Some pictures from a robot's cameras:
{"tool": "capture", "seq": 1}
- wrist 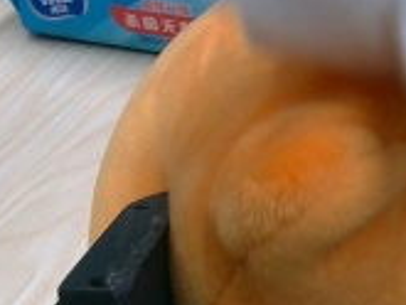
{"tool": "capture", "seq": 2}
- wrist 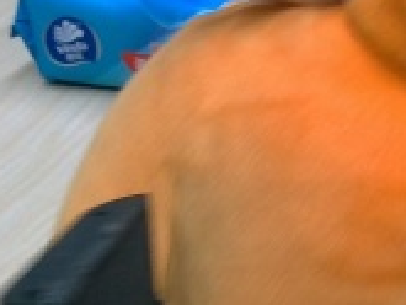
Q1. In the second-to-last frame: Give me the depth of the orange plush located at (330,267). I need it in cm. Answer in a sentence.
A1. The orange plush located at (330,267) is at a depth of 6.8 cm.

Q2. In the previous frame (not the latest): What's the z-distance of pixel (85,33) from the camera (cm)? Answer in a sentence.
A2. The depth of pixel (85,33) is 30.3 cm.

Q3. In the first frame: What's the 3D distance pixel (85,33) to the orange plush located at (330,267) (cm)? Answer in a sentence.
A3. From pixel (85,33) to the orange plush located at (330,267) it is 26.0 cm.

